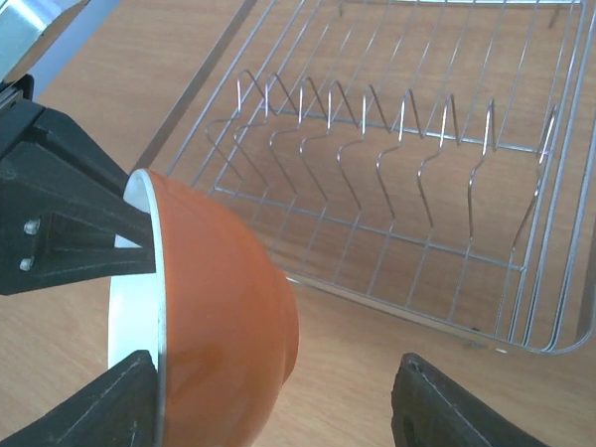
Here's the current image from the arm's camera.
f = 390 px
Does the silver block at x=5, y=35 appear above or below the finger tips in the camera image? above
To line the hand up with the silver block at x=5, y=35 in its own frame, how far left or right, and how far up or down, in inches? left 2.8 in and up 3.0 in
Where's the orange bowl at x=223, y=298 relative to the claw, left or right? left
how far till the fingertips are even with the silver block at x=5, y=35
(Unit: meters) around 0.042 m
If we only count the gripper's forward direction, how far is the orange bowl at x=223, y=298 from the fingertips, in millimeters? around 14 mm
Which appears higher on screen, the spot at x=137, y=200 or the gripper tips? the spot at x=137, y=200
